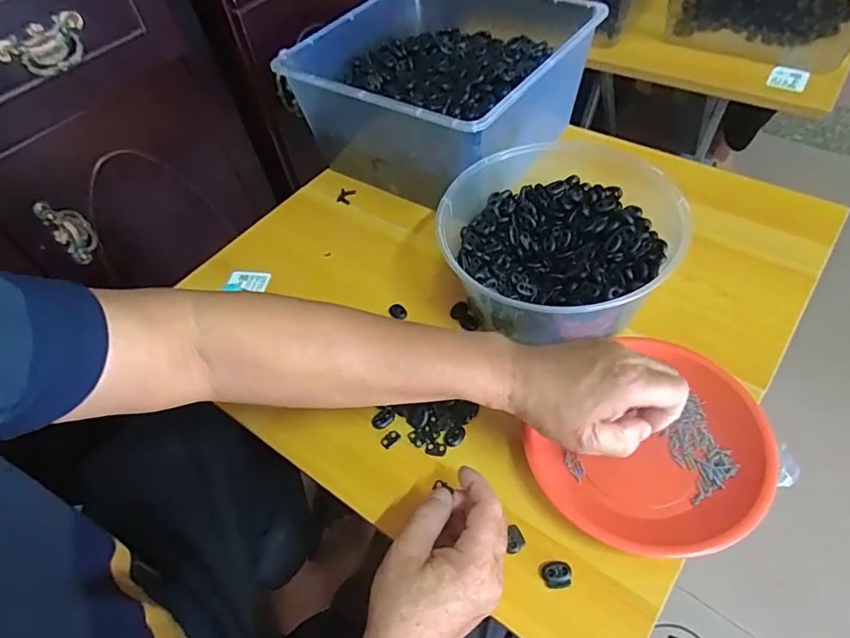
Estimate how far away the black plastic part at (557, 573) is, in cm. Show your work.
Edge pixels: (539, 575), (572, 575)
Physical size ~ 2.5 cm
Size in the image = 572 - 539 = 33 px
Focal length ~ 520 px
Depth = focal length * physical size / size in the image = 520 * 2.5 / 33 = 39.4 cm
